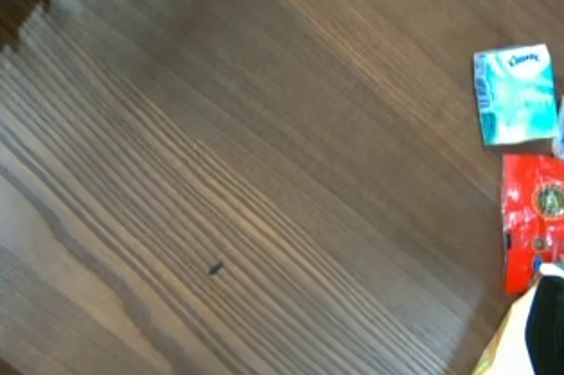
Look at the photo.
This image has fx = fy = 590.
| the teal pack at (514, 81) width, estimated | 5.5cm |
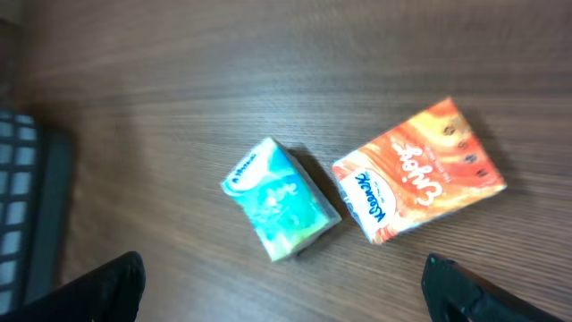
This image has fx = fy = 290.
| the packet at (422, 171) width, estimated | 5.1cm |
